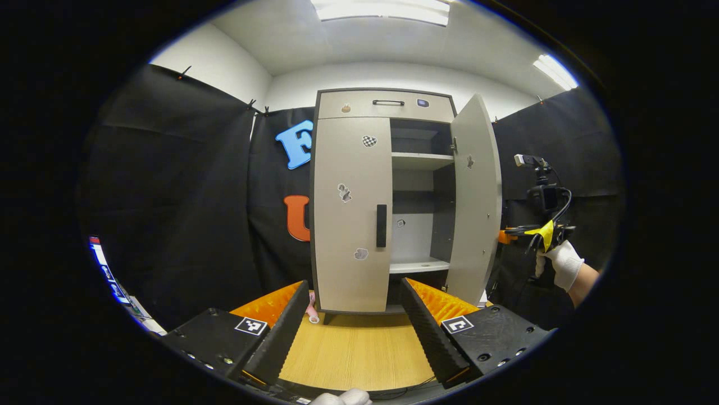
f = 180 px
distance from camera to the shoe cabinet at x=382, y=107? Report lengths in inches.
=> 21.3
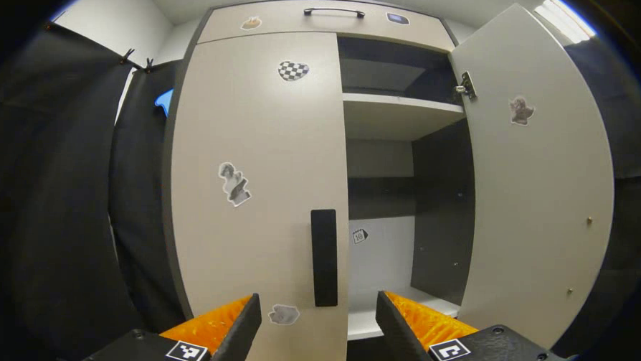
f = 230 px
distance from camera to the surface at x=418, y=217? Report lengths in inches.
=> 22.3
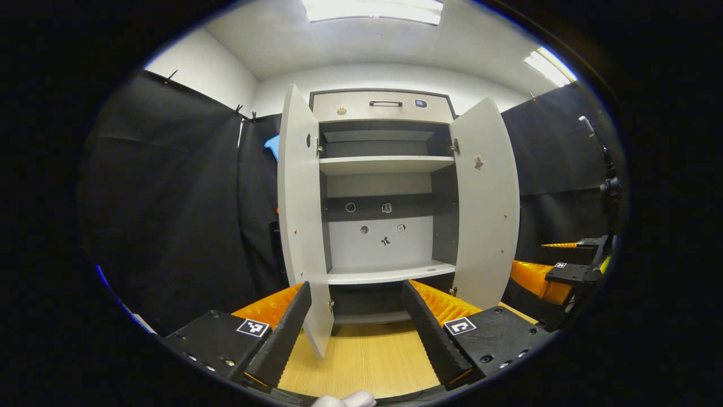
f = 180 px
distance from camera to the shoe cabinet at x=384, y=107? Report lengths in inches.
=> 19.0
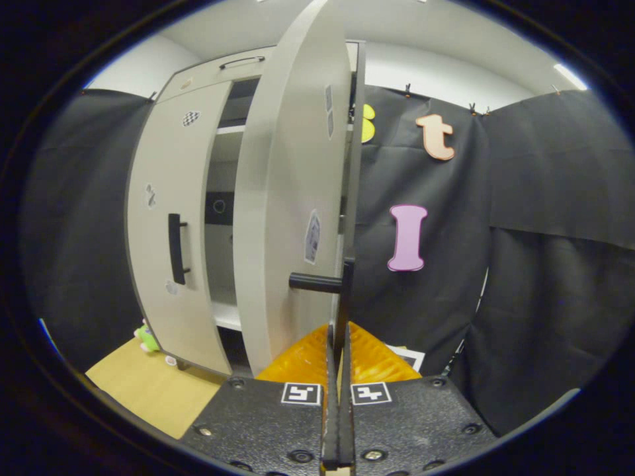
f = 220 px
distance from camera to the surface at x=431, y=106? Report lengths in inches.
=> 19.4
